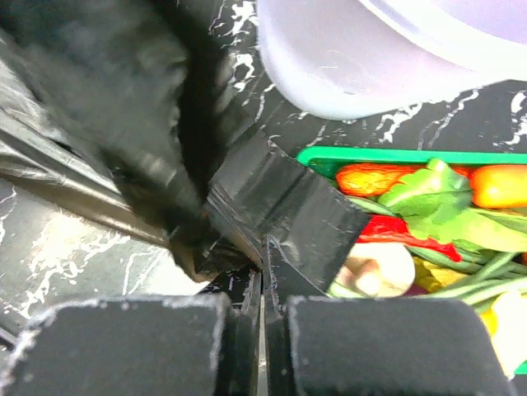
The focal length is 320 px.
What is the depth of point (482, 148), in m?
0.401
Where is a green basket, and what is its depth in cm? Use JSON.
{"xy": [324, 160], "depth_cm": 33.4}
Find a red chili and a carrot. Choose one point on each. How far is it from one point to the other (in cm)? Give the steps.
Red chili: at (383, 228), depth ≈ 32.8 cm
Carrot: at (498, 186), depth ≈ 32.4 cm
Offset across the image ≈ 12.5 cm
Depth offset = 32.8 − 32.4 = 0.4 cm
Straight-line distance = √(offset across the image² + depth offset²) = √(12.5² + 0.4²) = 12.5 cm
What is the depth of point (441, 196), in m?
0.334
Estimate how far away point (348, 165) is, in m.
0.347
